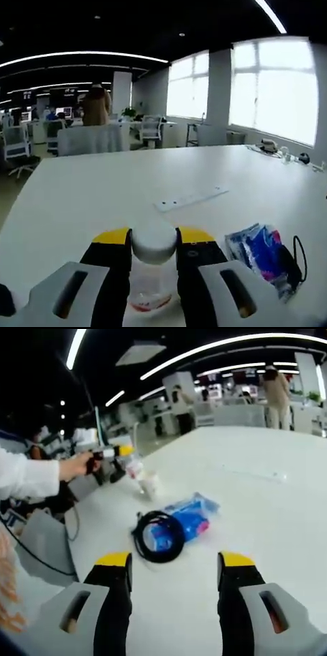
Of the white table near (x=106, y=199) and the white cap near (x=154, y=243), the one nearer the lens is the white cap.
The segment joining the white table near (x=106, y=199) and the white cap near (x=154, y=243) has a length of fifteen inches.
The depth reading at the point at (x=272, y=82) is seventy inches.
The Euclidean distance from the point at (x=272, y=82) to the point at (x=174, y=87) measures one hundred fifteen inches.
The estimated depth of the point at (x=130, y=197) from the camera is eighteen inches.
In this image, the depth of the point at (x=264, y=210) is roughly sixteen inches.
